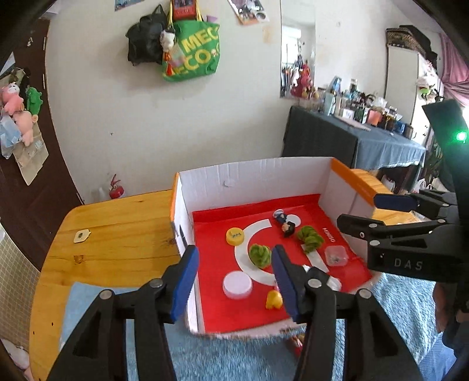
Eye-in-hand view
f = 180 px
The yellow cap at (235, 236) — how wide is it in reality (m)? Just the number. 0.030
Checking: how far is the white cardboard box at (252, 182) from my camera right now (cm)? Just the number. 30.1
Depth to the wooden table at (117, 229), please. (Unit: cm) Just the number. 32.2
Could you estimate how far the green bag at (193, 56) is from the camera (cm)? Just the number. 71.6
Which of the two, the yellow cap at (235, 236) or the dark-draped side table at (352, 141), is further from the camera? dark-draped side table
